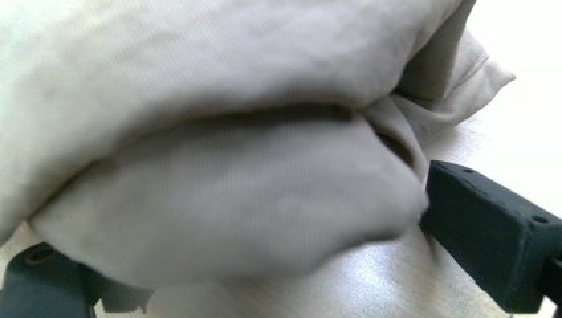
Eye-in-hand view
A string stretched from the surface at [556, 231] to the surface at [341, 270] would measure 5.2cm.
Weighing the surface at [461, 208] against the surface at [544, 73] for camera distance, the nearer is the surface at [461, 208].
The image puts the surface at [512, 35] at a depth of 14.8cm.
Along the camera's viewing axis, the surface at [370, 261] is 8.9cm out.
